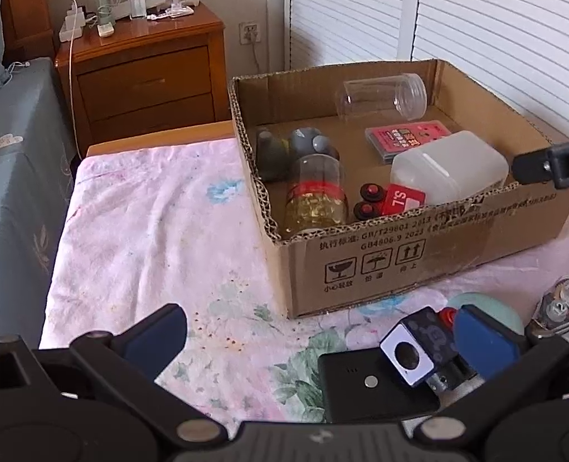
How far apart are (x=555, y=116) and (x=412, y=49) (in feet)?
1.243

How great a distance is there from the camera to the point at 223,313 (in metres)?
0.284

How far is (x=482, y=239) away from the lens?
0.273 m

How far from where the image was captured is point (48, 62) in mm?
957

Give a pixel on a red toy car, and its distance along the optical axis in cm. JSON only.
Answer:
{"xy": [384, 201], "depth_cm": 30.2}

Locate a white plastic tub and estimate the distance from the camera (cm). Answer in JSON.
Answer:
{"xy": [447, 166], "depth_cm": 30.1}

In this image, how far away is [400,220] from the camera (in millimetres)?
236

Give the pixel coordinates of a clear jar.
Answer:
(381, 94)

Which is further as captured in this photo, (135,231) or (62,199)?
(62,199)

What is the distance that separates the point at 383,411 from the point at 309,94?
0.330 metres

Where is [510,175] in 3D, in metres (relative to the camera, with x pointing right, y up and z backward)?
(0.214, 0.052, -0.353)

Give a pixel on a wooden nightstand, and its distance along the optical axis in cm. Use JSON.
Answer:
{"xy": [141, 74], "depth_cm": 103.5}

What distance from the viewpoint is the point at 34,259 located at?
22.94 inches

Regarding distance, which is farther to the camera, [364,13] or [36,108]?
[364,13]

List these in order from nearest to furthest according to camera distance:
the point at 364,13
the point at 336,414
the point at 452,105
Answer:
1. the point at 336,414
2. the point at 452,105
3. the point at 364,13

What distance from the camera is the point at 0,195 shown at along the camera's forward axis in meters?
0.546

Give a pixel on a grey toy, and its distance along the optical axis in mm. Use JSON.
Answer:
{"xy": [309, 145], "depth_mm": 335}

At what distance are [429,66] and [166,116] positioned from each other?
0.896m

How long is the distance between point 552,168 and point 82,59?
109.6 cm

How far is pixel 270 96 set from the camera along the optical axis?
16.65 inches

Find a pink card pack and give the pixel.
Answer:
[407, 139]

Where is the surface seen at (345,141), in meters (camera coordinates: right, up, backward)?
(0.061, 0.091, -0.412)

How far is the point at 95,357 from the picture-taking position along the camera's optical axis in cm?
8.4
